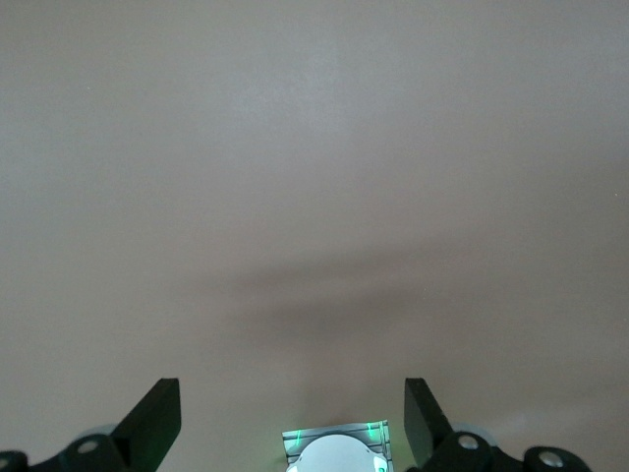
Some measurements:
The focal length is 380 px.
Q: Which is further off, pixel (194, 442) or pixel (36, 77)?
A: Pixel (194, 442)
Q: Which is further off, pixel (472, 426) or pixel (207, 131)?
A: Pixel (472, 426)
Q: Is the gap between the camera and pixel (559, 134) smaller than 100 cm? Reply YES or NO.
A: YES
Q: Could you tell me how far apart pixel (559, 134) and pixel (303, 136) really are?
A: 40.0 cm
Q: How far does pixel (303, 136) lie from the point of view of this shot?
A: 58.8 cm
